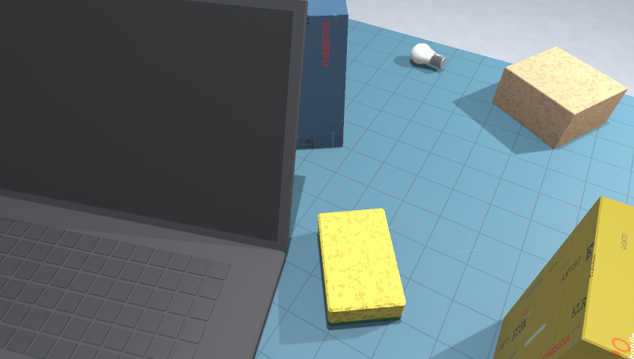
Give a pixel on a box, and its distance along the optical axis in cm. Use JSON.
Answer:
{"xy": [557, 96], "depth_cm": 46.8}

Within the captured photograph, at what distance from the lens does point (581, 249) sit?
0.229 meters

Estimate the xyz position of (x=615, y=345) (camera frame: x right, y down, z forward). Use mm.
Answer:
(127, 70, 179)

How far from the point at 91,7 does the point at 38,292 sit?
24.8 centimetres

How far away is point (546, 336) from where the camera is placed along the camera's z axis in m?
0.229

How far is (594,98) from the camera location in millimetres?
464

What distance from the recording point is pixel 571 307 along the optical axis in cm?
20.9

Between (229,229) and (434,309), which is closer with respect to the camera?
(434,309)

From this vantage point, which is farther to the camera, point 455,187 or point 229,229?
point 455,187

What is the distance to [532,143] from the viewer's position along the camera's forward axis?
0.496 metres

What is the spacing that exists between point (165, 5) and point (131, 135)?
0.391 ft

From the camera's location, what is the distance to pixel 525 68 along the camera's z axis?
50.2 centimetres

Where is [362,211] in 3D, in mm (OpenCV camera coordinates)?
(43, 30, 397)

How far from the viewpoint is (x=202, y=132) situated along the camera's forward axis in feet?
1.208

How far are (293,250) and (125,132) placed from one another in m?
0.190

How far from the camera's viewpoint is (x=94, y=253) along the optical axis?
1.295 ft

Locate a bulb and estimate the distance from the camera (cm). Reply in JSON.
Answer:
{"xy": [427, 56], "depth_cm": 58.0}

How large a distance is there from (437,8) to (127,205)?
1892 mm

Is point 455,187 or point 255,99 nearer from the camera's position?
point 255,99
